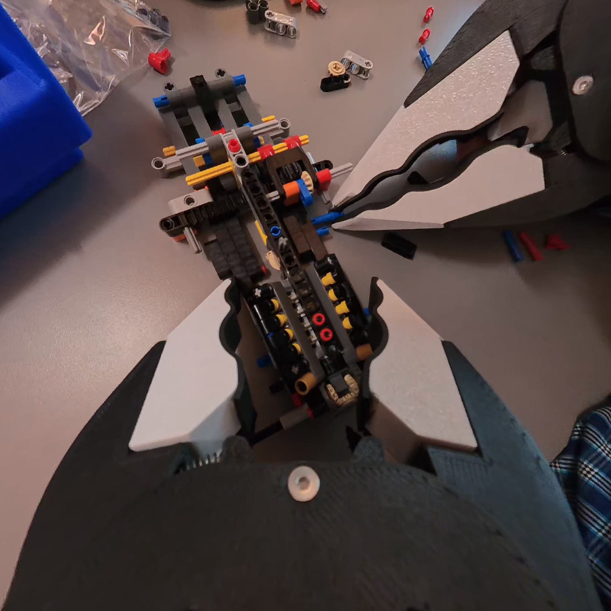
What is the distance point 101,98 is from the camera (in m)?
0.155

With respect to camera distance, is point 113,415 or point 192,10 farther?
point 192,10

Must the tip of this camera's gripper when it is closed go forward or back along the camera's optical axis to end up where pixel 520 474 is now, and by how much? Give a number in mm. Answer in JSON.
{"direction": "back", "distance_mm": 98}

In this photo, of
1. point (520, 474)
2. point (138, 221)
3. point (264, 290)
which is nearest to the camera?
point (520, 474)

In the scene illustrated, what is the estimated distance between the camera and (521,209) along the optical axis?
11.9 centimetres

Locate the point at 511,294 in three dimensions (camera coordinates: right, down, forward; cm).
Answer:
(14.8, -0.8, 18.4)

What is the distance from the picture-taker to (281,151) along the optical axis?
0.466 ft

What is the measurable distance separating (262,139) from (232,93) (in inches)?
1.56

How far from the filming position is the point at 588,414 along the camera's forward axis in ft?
0.568

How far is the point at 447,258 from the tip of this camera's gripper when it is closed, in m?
0.105

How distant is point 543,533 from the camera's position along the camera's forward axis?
0.151 ft

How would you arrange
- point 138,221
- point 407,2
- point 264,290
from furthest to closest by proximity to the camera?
point 407,2 → point 138,221 → point 264,290

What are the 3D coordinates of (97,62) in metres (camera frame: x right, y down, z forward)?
(-0.127, -0.148, 0.156)

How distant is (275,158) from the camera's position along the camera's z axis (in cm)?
14.0

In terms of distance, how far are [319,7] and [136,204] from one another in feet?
0.671

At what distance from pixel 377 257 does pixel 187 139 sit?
0.453 ft

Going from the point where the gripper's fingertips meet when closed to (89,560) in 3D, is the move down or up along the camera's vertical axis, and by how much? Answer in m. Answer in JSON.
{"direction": "down", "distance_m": 0.056}

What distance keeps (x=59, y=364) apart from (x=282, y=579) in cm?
15.2

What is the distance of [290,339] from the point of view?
0.125 m

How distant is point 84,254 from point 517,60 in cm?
22.0

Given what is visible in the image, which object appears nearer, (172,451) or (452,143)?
(172,451)

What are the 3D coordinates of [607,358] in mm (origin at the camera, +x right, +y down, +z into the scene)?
(221, 39, 188)

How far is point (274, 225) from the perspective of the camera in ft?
0.423

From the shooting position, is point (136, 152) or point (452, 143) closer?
point (136, 152)

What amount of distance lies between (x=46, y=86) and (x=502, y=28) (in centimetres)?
17.9

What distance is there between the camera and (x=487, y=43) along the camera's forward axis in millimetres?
102

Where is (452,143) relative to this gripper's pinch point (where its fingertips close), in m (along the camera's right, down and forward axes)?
(0.114, -0.110, 0.046)
